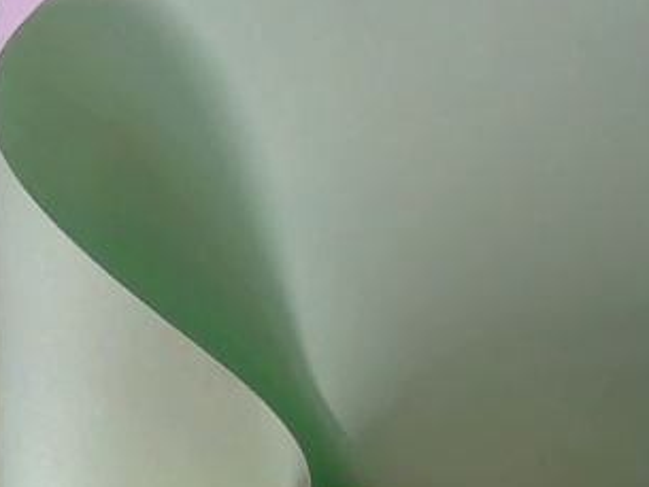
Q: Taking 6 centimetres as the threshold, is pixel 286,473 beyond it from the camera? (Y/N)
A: Y
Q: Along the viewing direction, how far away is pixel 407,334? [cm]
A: about 8.8 centimetres
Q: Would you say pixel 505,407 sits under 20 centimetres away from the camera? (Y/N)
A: Y
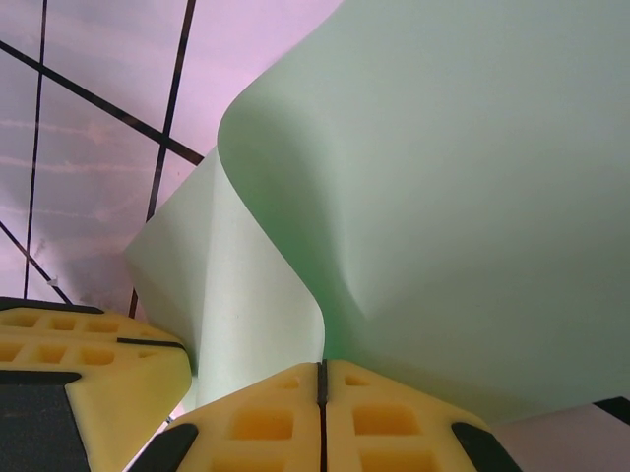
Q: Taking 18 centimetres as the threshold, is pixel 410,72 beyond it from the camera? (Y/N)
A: N
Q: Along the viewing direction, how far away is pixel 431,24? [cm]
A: about 7.9 centimetres
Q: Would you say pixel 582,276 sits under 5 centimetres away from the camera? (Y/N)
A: N
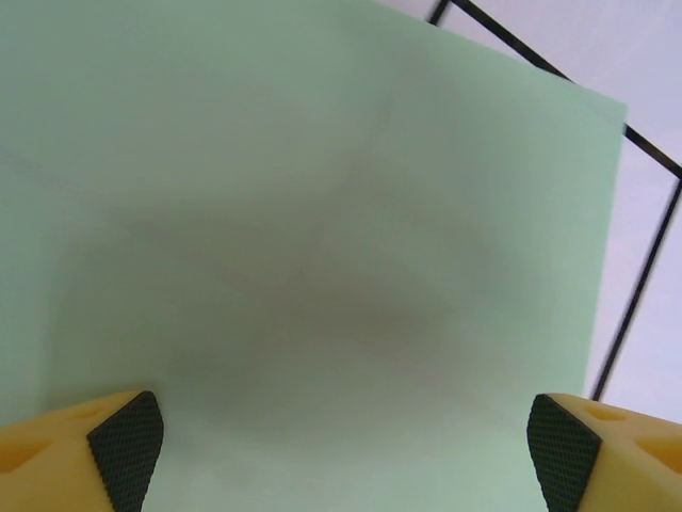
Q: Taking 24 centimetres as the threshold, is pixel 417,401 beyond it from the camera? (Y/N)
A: N
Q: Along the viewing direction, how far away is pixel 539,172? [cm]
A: about 12.5 centimetres
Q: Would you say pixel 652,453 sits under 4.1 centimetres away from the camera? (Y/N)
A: N
